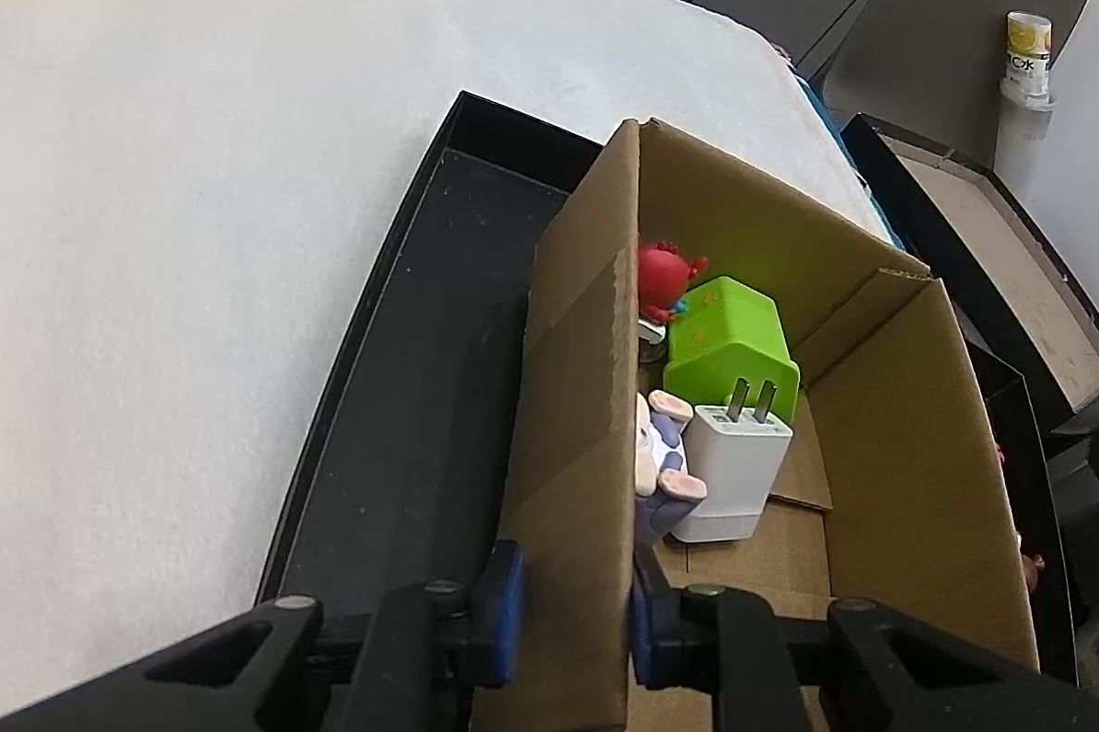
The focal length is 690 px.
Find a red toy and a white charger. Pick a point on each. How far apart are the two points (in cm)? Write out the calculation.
Red toy: pixel (667, 272), depth: about 25.0 cm
White charger: pixel (734, 451), depth: about 23.8 cm
Difference across the image: about 6.9 cm
Depth difference = 25.0 - 23.8 = 1.2 cm
Straight-line distance = sqrt(difference across the image^2 + depth difference^2) = sqrt(6.9^2 + 1.2^2) = 7.0 cm
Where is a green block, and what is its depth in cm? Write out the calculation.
Location: (723, 339)
Edge pixels: (667, 331), (789, 357)
Apparent size = sqrt((789 - 667)^2 + (357 - 331)^2) = 125 px
True size: about 4.8 cm
Depth = focal length * true size / apparent size = 690 * 4.8 / 125 = 26.5 cm
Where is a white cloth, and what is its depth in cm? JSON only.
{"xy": [135, 143], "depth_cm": 23.7}
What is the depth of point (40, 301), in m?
0.189
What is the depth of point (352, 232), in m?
0.268
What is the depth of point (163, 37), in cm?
27.1
